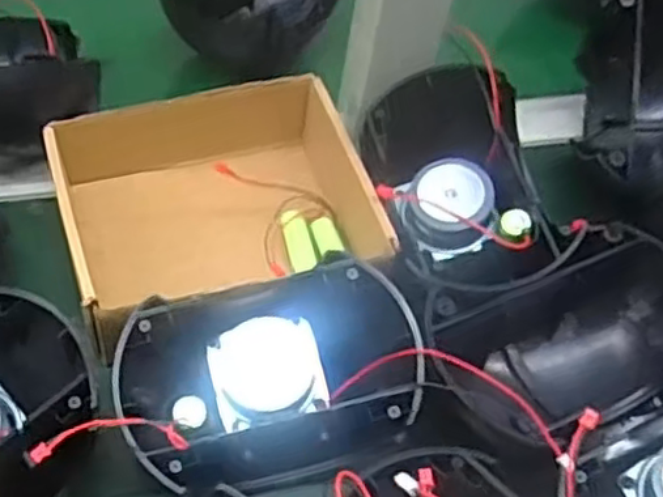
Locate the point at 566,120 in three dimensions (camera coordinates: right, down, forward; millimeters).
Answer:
(154, -83, 583)

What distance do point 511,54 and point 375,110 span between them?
1.188ft

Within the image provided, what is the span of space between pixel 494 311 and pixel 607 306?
0.092m

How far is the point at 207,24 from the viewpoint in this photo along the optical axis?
1.840 ft

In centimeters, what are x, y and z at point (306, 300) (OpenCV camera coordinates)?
(-1.2, 2.5, 39.0)

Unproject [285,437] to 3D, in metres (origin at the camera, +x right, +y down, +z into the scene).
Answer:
(-0.021, 0.086, 0.370)

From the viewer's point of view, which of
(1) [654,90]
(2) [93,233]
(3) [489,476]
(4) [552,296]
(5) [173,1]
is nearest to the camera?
(3) [489,476]

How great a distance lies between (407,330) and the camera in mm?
373

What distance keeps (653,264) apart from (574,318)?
50 millimetres

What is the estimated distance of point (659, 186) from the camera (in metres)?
0.468

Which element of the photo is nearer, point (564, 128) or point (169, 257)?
point (169, 257)

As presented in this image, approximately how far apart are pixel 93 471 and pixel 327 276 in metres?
0.151

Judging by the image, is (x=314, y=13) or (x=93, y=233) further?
(x=314, y=13)

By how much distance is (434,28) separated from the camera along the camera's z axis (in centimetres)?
47.7

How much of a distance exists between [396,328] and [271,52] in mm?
264

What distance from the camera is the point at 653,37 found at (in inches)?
23.38

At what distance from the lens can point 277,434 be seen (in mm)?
369

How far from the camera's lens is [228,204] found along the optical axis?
508 mm

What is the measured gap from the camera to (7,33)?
516 millimetres

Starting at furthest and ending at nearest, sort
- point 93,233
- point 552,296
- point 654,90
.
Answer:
point 654,90 > point 93,233 > point 552,296

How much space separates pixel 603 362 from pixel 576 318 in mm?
37

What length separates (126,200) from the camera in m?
0.499

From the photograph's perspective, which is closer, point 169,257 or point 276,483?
point 276,483
